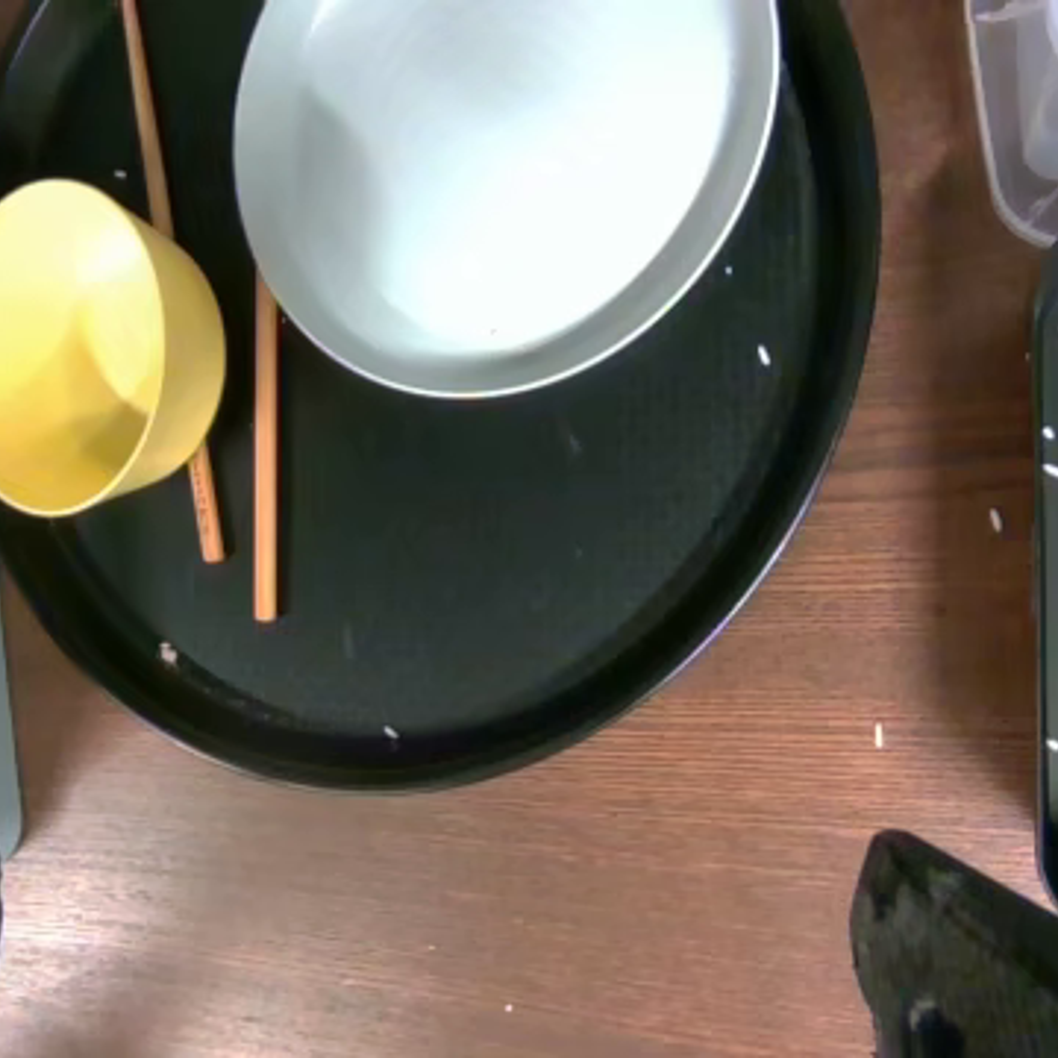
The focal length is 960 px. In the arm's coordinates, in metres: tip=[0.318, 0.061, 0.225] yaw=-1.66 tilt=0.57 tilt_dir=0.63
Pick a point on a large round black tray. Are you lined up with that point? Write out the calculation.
Large round black tray: pixel (536, 533)
Where the gripper would land: (693, 635)
Offset right in the image ≈ -0.054 m
Offset up in the image ≈ 0.030 m
Image right, in the arm's axes = (cos(yaw), sin(yaw)) = (cos(-1.66), sin(-1.66)) = (-0.089, -0.996)
Image up, in the arm's axes = (-sin(yaw), cos(yaw)) = (0.996, -0.089)
Move = offset right · image right + offset up · image up = -0.054 · (-0.089, -0.996) + 0.030 · (0.996, -0.089) = (0.035, 0.051) m
New position = tip + move = (0.318, 0.061) + (0.035, 0.051) = (0.353, 0.112) m
Length of the move = √(0.035² + 0.051²) = 0.062 m
Lined up (within 0.02 m)? 0.062 ≥ 0.02, so no
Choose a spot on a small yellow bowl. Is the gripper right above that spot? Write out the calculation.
Small yellow bowl: pixel (86, 339)
Where the gripper would land: (693, 635)
Offset right in the image ≈ -0.245 m
Offset up in the image ≈ 0.109 m
Image right, in the arm's axes = (cos(yaw), sin(yaw)) = (cos(-1.66), sin(-1.66)) = (-0.089, -0.996)
Image up, in the arm's axes = (-sin(yaw), cos(yaw)) = (0.996, -0.089)
Move = offset right · image right + offset up · image up = -0.245 · (-0.089, -0.996) + 0.109 · (0.996, -0.089) = (0.130, 0.234) m
New position = tip + move = (0.318, 0.061) + (0.130, 0.234) = (0.448, 0.295) m
Length of the move = √(0.130² + 0.234²) = 0.268 m
Lined up (within 0.02 m)? 0.268 ≥ 0.02, so no
